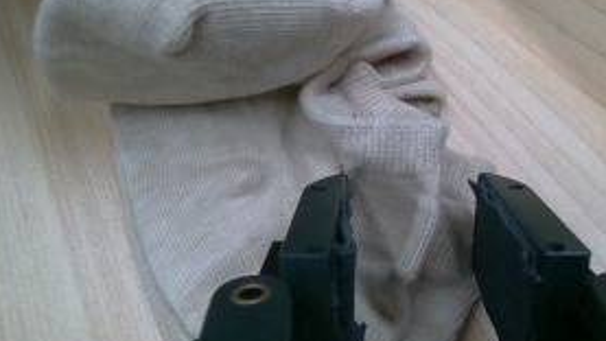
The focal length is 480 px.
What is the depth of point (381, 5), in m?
0.113
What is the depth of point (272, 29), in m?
0.089
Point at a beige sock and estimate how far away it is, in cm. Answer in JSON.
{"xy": [292, 46], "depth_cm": 9.5}
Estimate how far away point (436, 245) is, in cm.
9.1
